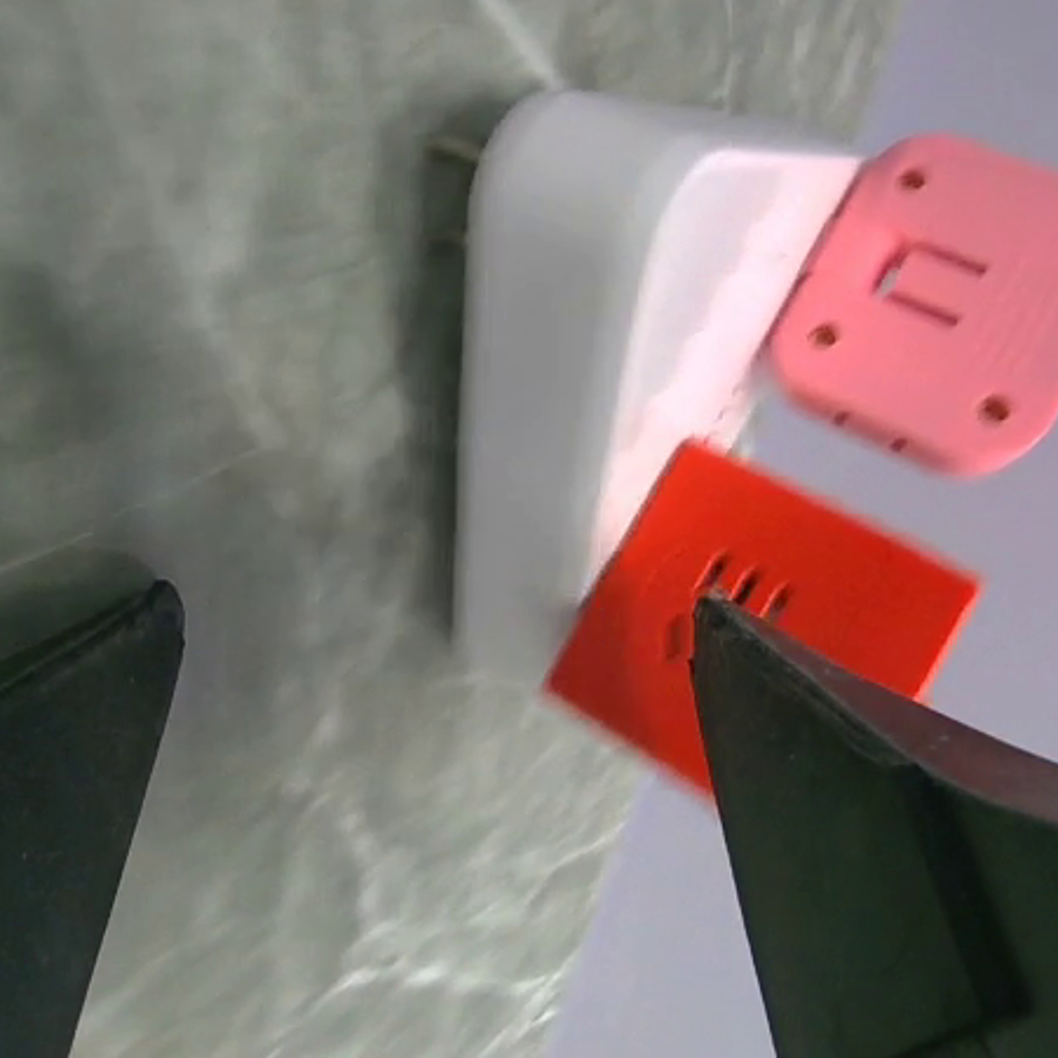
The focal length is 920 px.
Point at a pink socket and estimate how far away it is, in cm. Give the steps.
Location: (967, 277)
Edges: (882, 442), (1023, 161)
Apparent span = √((1023 − 882)² + (442 − 161)²) = 314 px
Real span ≈ 6.6 cm
Depth = focal length × real span ÷ apparent span = 920 × 6.6 ÷ 314 = 19.3 cm
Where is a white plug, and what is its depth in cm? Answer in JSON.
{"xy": [643, 235], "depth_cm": 12.9}
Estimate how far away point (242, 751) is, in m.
0.180
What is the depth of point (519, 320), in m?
0.148
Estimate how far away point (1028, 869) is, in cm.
6.0
